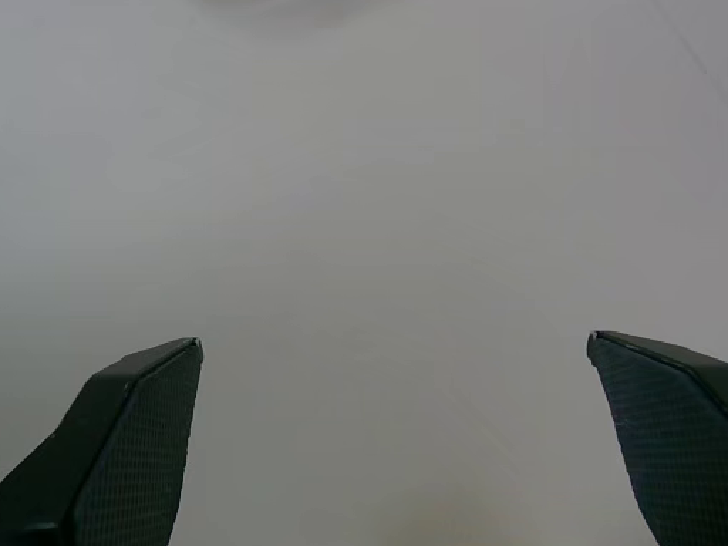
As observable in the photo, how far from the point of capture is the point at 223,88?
24.1 centimetres

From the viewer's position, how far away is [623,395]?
0.095 meters

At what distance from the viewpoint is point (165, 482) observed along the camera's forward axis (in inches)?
3.20

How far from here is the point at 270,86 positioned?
24.4 centimetres

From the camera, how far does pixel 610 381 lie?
9.9 cm

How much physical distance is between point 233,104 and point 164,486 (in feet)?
0.632

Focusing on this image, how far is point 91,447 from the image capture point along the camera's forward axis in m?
0.062

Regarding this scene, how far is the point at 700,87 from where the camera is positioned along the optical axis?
0.941 ft

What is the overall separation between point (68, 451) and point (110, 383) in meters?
0.013

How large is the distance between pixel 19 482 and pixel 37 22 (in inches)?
9.56

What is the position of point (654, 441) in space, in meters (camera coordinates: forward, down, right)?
(0.086, 0.026, 0.044)

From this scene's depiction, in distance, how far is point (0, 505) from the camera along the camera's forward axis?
5.7 centimetres

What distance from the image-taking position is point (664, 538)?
83 millimetres

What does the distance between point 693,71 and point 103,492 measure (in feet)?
1.062

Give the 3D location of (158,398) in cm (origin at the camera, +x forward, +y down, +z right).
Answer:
(7.9, 1.8, -3.0)

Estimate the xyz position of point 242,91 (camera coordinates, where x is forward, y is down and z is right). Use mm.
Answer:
(242, -79, -53)
